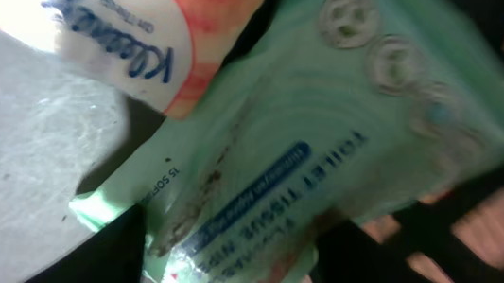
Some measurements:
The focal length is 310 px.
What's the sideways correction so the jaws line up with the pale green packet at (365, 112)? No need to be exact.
0.03 m right.
